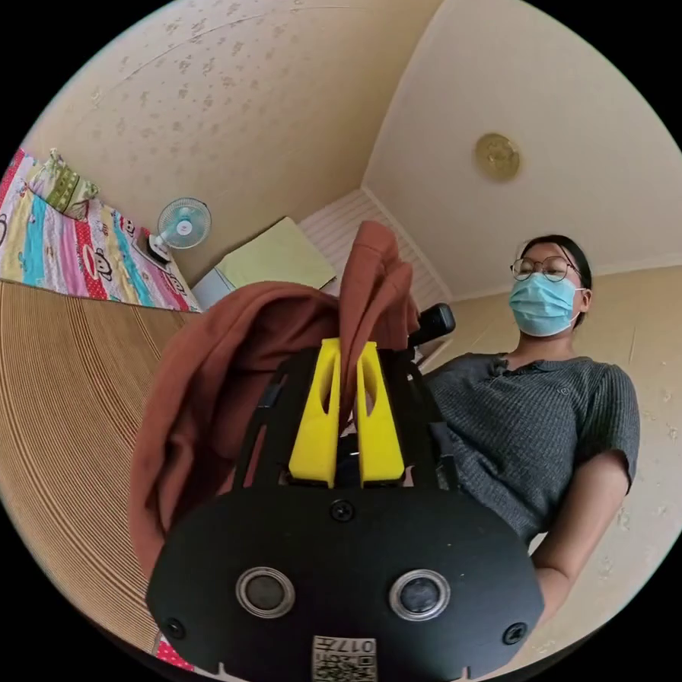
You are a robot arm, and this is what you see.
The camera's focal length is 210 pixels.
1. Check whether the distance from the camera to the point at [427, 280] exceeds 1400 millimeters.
yes
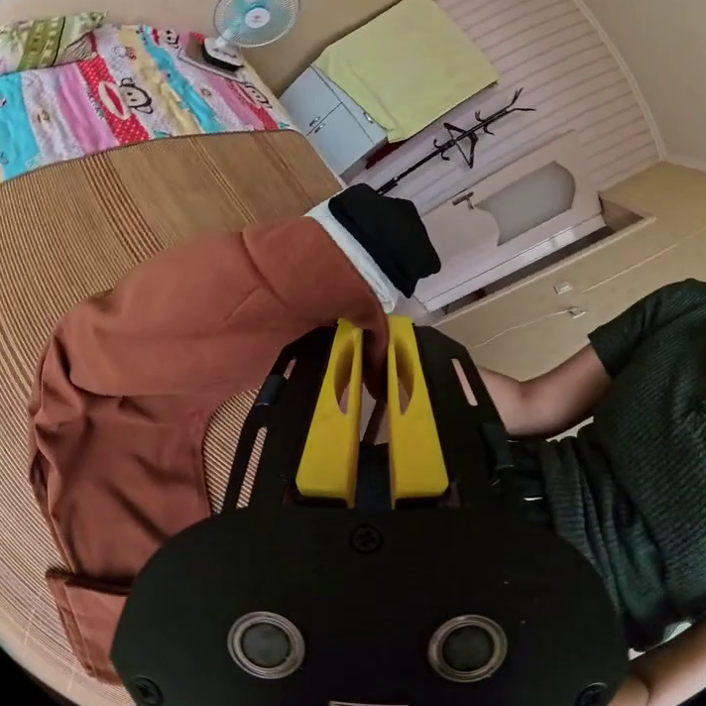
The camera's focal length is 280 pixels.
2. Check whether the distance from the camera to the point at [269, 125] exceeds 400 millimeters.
yes
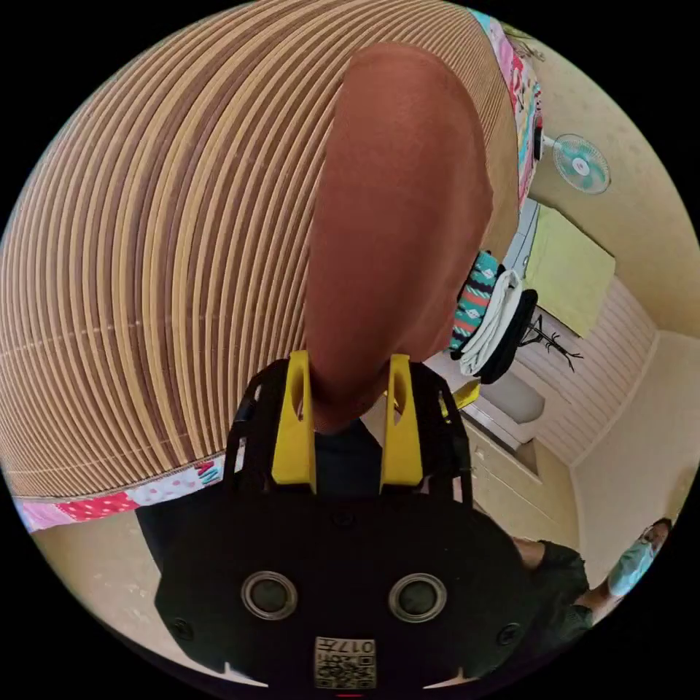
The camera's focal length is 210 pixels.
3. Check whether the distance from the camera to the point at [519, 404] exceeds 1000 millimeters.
yes
